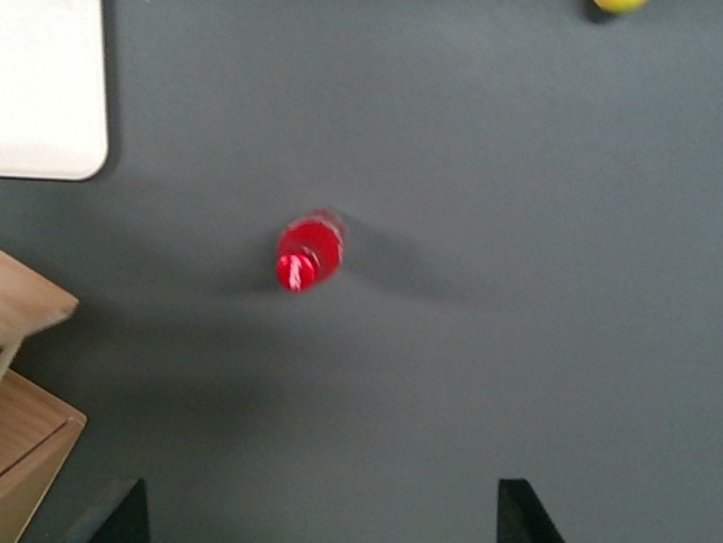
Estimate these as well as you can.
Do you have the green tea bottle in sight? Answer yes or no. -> No.
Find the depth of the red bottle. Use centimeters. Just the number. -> 41.6
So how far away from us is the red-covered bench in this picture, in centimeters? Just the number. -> Not in view.
